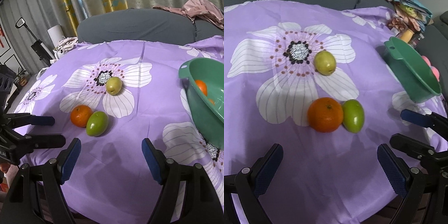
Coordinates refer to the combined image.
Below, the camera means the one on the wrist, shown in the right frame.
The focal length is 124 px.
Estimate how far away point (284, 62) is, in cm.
17.8
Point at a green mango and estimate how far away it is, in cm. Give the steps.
Position in the image: (353, 116)
Endpoints: (352, 99), (354, 133)
Apparent size = sqrt((354 - 352)^2 + (133 - 99)^2) = 34 px
Physical size ≈ 4.5 cm
Depth = focal length * physical size / apparent size = 124 * 4.5 / 34 = 16.4 cm
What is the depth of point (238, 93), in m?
0.107
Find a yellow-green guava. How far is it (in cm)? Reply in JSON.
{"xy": [325, 62], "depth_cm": 18.3}
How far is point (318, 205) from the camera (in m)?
0.094
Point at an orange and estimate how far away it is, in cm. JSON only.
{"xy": [325, 114], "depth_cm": 13.3}
